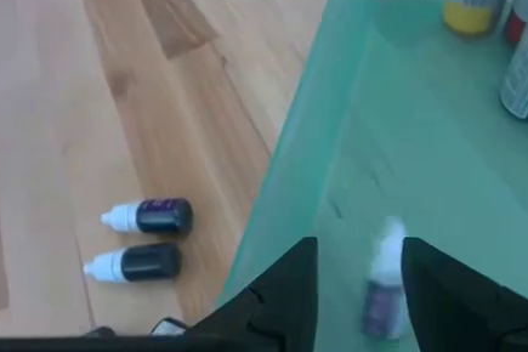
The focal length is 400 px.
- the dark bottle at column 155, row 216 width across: 0.7 in.
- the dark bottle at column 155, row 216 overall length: 2.0 in.
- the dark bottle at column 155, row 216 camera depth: 8.0 in.
